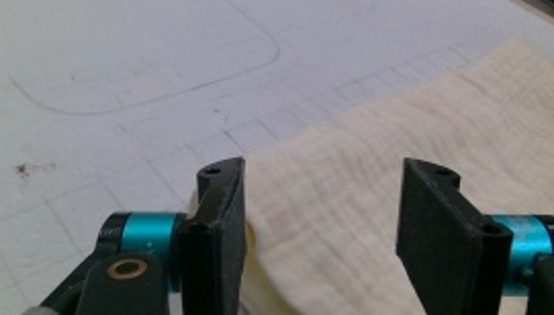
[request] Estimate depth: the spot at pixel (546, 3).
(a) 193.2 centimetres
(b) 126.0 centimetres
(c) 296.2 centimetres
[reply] c
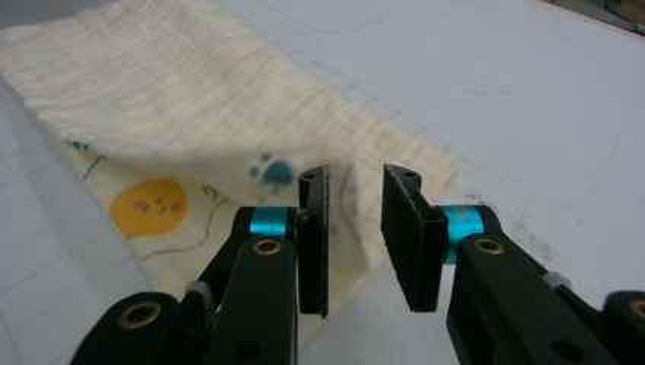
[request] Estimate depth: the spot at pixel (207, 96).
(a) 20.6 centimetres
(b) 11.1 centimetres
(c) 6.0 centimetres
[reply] a
